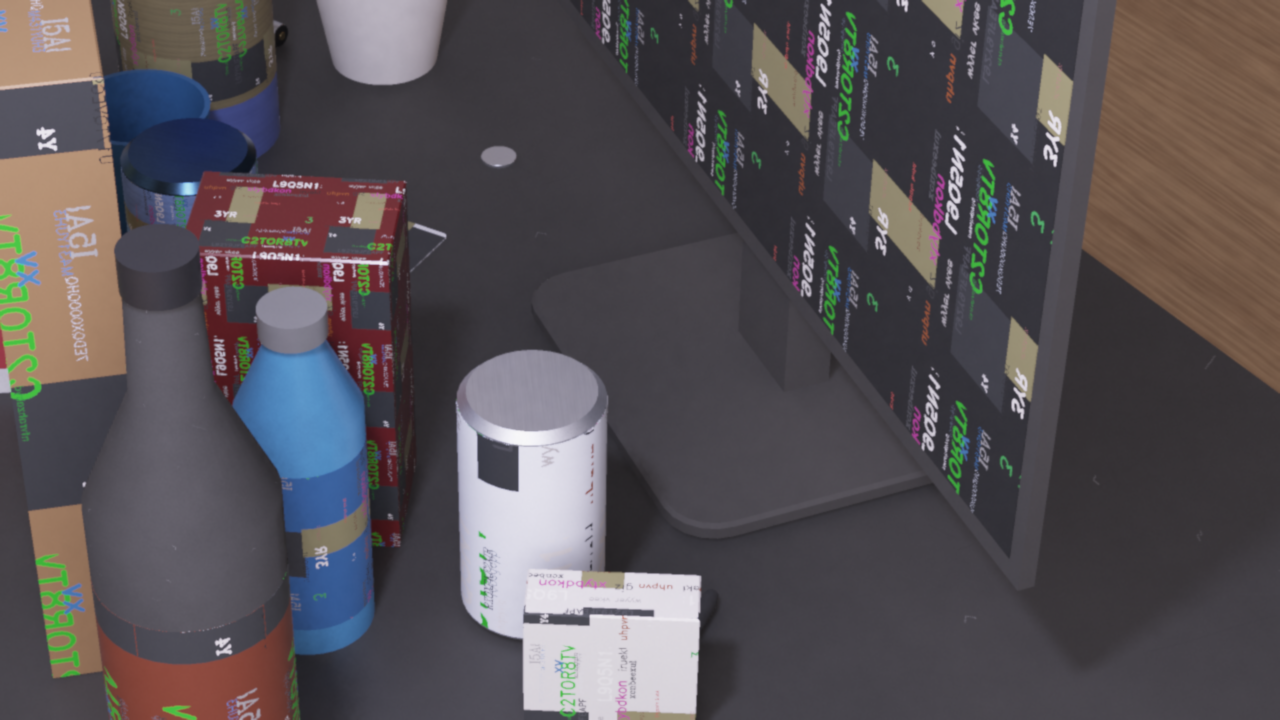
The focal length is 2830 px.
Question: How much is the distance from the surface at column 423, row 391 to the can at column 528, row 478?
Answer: 0.22 m.

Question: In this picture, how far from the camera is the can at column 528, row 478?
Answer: 1.22 m.

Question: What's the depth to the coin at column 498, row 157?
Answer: 1.60 m.

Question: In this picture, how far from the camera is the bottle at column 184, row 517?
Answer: 1.04 m.

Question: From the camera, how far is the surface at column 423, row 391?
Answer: 1.43 m.

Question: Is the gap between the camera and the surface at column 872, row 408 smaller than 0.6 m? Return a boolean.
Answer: False

